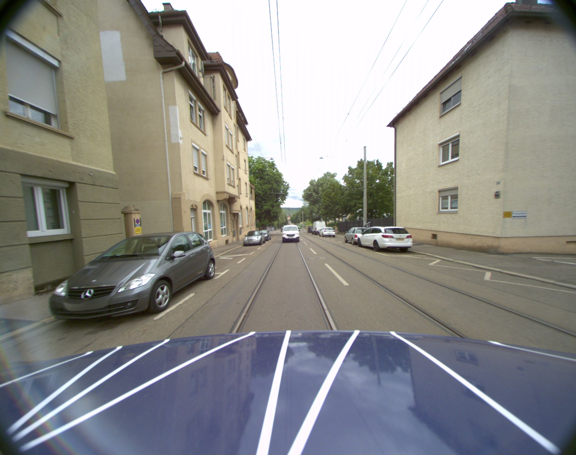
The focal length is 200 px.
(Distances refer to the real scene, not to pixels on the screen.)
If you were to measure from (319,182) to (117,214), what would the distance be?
178 feet

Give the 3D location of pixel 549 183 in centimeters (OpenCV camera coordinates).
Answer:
(1069, -190, 832)

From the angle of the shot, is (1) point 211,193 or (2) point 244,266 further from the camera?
(1) point 211,193

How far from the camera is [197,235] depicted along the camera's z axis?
44.4ft

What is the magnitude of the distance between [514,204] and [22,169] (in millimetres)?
15802

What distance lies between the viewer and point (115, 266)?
13.4 feet

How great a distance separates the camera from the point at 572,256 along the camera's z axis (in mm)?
8595

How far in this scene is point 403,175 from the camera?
1569 centimetres

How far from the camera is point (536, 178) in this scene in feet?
27.2

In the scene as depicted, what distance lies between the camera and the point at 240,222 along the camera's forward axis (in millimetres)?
26469

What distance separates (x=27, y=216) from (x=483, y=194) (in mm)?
16168

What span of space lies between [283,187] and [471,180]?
32.3 meters

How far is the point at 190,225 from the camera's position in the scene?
12527 mm

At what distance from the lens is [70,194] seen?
5.63m

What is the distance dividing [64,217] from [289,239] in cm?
1609

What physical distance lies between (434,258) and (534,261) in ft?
9.88

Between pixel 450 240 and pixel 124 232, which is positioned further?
pixel 450 240

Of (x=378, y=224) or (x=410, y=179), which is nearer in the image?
(x=410, y=179)

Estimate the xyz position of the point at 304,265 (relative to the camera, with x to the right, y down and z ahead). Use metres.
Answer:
(0.64, 1.54, 8.75)

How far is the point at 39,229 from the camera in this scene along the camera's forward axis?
514 centimetres

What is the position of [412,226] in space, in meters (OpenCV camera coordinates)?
(8.97, -0.27, 14.69)

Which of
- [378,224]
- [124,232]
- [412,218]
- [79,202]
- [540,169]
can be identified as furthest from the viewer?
[378,224]

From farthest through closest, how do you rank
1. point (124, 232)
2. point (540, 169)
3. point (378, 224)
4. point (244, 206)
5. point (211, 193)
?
point (244, 206)
point (378, 224)
point (211, 193)
point (540, 169)
point (124, 232)
